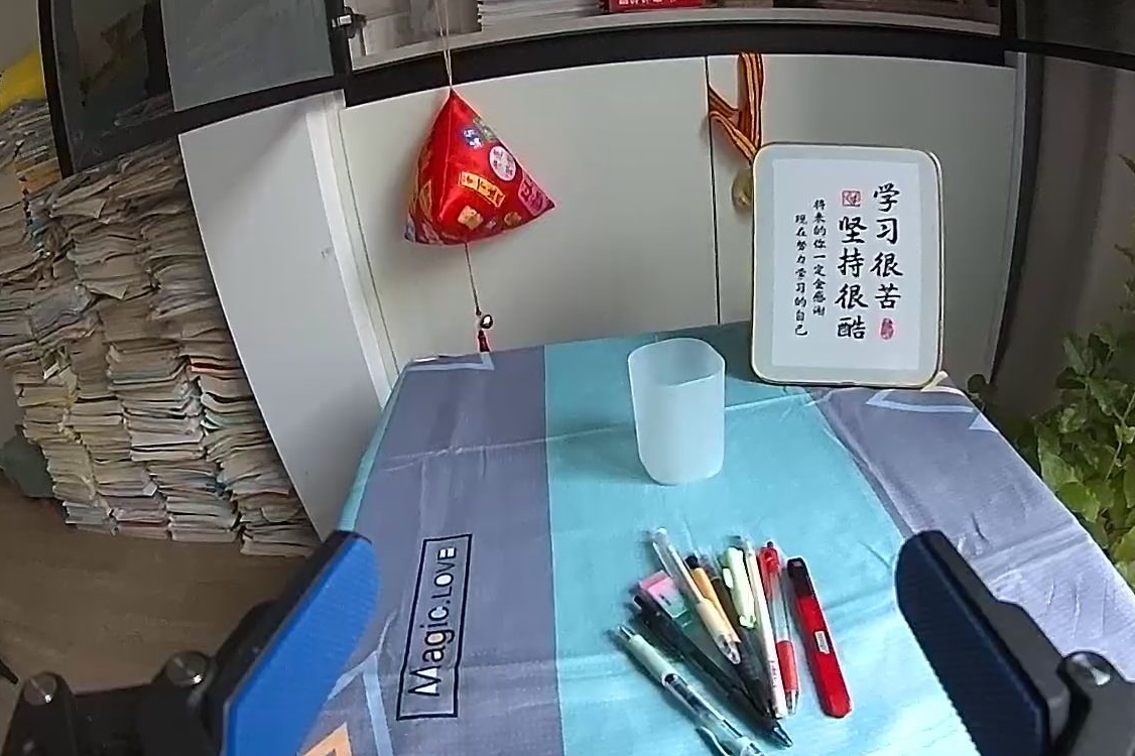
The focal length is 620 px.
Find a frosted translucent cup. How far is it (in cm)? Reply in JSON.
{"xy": [689, 404], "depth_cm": 45.1}
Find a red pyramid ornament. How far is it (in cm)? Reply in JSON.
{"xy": [471, 191], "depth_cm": 69.2}
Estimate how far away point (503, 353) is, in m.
0.71
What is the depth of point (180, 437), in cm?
100.4
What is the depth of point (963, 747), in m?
0.26
